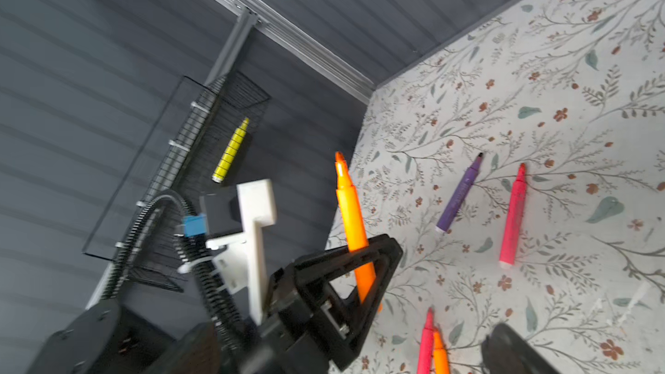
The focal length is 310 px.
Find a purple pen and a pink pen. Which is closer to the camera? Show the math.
Purple pen: pixel (471, 174), depth ≈ 44.1 cm
Pink pen: pixel (520, 187), depth ≈ 36.9 cm
Comparison: 36.9 < 44.1
Closer: pink pen
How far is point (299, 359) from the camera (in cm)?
18.3
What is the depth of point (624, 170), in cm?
29.6
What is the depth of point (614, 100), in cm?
33.0
